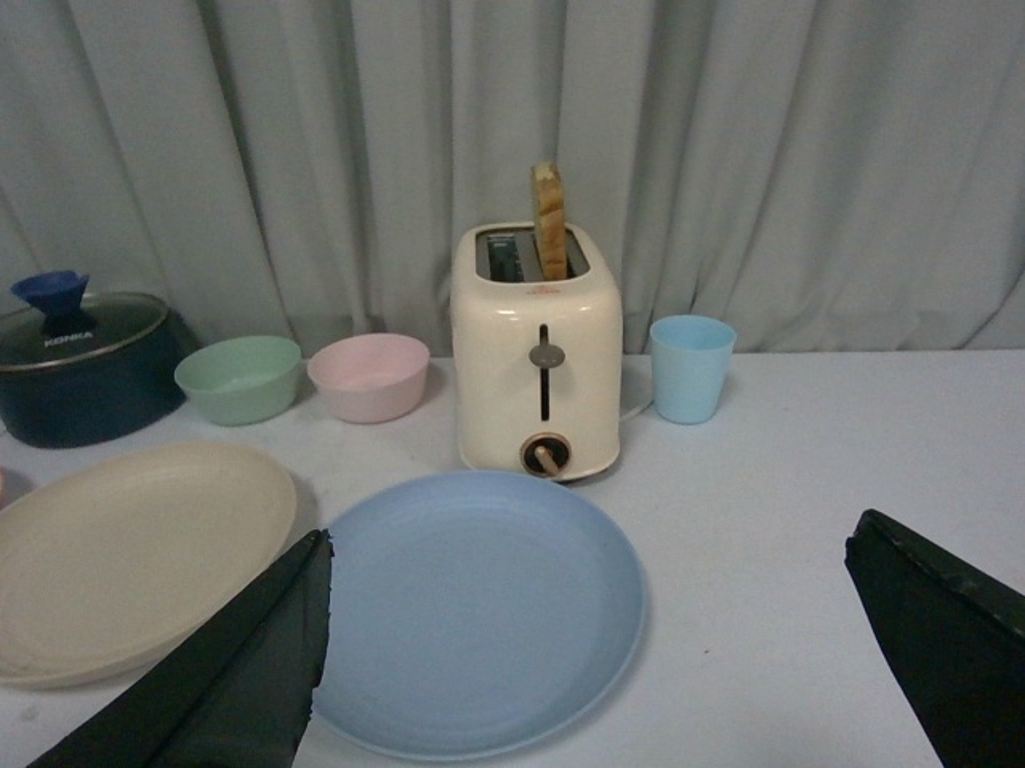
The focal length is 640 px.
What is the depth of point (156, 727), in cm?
6.5
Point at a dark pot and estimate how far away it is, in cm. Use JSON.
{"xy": [87, 372], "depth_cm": 56.1}
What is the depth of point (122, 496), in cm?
51.5
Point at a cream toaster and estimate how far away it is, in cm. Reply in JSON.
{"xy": [535, 340], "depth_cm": 44.7}
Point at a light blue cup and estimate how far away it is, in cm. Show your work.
Pixel: (702, 343)
Endpoints: (693, 316), (693, 423)
Size in the image = 423 - 316 = 107 px
True size ≈ 10.3 cm
Distance from the camera = focal length × true size / size in the image = 640 × 10.3 / 107 = 61.6 cm
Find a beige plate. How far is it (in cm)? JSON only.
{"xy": [133, 548], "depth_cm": 46.5}
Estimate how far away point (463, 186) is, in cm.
59.3
